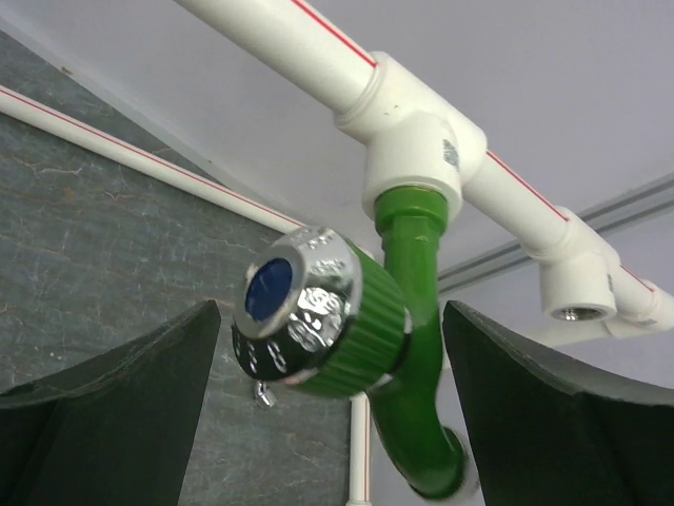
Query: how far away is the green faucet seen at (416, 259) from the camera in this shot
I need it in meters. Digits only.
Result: 0.136
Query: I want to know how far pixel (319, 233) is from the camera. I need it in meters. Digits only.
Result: 0.096
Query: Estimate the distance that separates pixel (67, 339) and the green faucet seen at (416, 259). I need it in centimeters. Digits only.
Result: 39.3
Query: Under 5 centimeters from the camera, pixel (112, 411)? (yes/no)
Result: no
